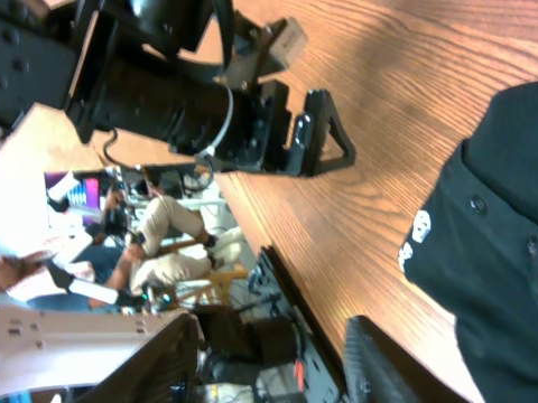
Horizontally, the dark fabric at [519, 261] is offset from the gripper to the right.
In camera coordinates, the dark fabric at [519, 261] has a depth of 0.212 metres.
